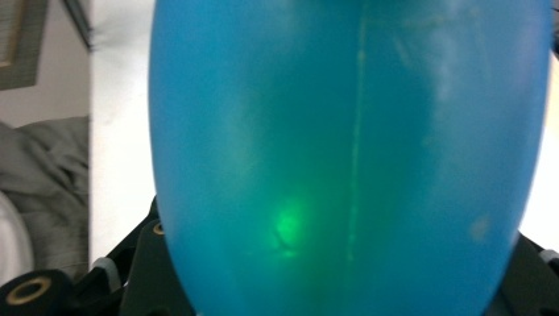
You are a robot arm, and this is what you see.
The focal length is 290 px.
Operator: What's the camera's distance to the surface at x=58, y=102?
Robot: 111.3 centimeters.
Operator: The surface at x=99, y=244 and the surface at x=58, y=102: distance?
Robot: 111.6 centimeters.
Operator: Is the surface at x=120, y=69 more than 68 centimeters from where the picture was taken?
Robot: No.
Operator: i need the depth for the surface at x=147, y=33
Robot: 38.2 centimeters.
Operator: Quick one: depth of the surface at x=99, y=244?
Robot: 28.4 centimeters.
